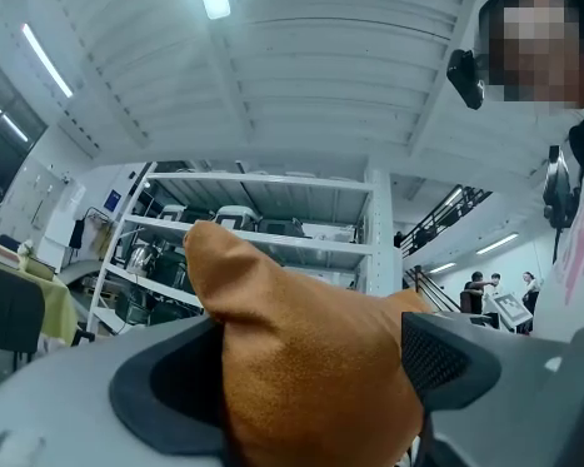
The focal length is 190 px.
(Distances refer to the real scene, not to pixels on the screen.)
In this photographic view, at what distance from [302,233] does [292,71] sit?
1433 mm

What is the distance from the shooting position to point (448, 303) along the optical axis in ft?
10.781

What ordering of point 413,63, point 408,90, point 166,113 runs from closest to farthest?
point 413,63 → point 408,90 → point 166,113

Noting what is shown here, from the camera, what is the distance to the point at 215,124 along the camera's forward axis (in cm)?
209.6

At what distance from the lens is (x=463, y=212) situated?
326.8cm

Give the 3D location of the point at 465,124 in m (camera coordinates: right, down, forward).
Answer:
(1.731, -1.113, 1.258)

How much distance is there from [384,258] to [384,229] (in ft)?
0.814

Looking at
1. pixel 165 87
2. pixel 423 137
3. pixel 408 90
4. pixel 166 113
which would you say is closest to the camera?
pixel 408 90

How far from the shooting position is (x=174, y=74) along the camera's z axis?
148.5cm

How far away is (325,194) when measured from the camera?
1.288 meters

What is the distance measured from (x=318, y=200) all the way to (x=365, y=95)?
1.129 metres

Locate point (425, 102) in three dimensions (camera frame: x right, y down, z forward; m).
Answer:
(1.203, -1.225, 1.249)

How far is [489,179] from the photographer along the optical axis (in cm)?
156.1

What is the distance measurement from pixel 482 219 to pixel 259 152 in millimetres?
4060

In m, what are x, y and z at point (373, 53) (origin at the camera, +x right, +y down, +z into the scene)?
(0.593, -1.428, 1.035)

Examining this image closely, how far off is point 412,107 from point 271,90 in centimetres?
136.9

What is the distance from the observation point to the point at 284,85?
150.4cm

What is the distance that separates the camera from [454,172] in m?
1.671

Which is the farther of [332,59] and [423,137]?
[423,137]

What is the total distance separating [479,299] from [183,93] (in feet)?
18.846

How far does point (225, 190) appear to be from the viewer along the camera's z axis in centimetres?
151.4

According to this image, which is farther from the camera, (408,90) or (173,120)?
(173,120)

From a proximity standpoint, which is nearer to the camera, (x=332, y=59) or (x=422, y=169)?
(x=332, y=59)
